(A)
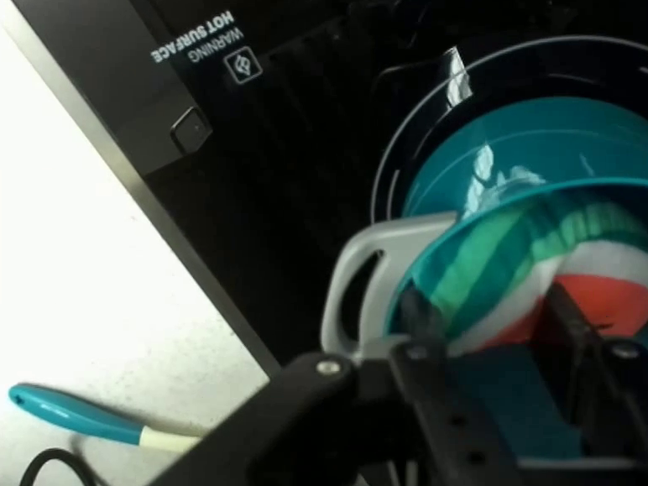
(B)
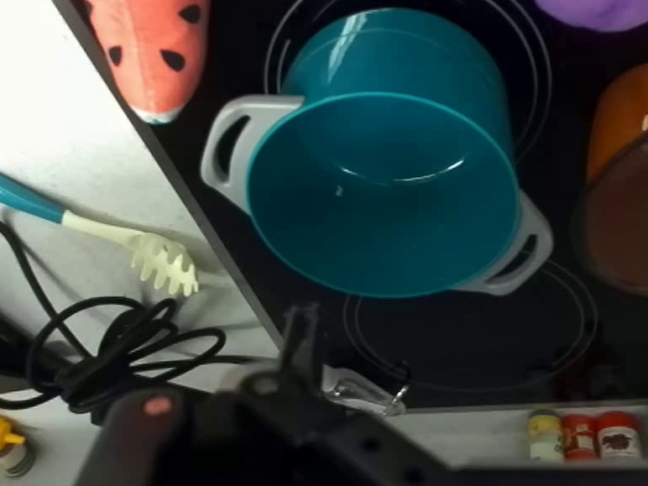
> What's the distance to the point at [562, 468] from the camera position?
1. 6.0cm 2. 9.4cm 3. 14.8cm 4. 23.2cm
2. 9.4cm
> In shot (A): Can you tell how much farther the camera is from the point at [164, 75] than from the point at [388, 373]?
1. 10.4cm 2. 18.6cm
1. 10.4cm
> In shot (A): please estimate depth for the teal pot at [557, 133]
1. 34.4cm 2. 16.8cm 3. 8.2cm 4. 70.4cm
2. 16.8cm
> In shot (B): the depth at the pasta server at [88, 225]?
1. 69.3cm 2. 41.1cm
2. 41.1cm
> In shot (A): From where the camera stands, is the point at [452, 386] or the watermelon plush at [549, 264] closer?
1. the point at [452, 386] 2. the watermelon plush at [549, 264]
1. the point at [452, 386]
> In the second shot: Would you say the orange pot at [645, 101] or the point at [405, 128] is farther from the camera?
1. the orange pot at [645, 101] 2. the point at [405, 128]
2. the point at [405, 128]
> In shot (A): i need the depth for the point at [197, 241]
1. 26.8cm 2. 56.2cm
1. 26.8cm
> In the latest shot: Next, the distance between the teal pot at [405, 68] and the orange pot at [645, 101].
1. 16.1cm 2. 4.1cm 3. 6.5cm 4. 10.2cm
4. 10.2cm
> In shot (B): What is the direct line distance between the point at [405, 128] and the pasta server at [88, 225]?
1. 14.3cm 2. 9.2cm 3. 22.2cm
3. 22.2cm
